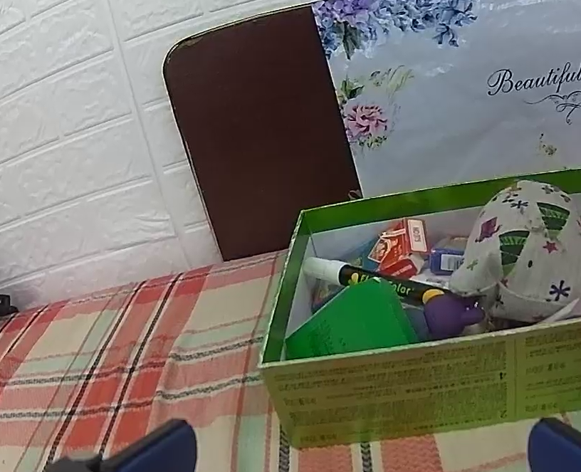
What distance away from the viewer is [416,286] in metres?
0.332

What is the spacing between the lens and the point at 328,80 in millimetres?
508

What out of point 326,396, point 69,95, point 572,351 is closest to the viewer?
point 572,351

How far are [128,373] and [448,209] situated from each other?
0.980 feet

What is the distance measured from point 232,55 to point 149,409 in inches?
13.43

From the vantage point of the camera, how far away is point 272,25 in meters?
0.496

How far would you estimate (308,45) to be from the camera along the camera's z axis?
0.498 metres

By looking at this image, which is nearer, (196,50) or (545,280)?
(545,280)

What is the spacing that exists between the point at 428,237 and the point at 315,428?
0.204 metres

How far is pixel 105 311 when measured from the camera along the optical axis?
0.550m

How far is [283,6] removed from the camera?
50.1 cm

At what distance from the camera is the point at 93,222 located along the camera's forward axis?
0.608 m

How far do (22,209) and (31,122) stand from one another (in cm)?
11.2

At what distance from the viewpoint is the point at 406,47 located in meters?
0.484

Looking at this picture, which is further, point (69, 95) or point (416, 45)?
point (69, 95)

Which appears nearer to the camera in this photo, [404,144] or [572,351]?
[572,351]

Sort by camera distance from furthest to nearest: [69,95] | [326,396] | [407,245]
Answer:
[69,95]
[407,245]
[326,396]

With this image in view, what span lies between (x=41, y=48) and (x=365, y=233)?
1.381ft

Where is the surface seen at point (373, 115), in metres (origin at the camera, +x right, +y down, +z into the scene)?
(0.079, -0.120, 0.511)

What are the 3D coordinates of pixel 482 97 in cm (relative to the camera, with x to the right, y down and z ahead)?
(18.7, -14.3, 49.5)

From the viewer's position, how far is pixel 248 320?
0.448m

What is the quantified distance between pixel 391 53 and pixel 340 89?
0.199 feet

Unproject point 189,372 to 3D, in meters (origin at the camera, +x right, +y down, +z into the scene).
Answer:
(-0.081, 0.104, 0.398)
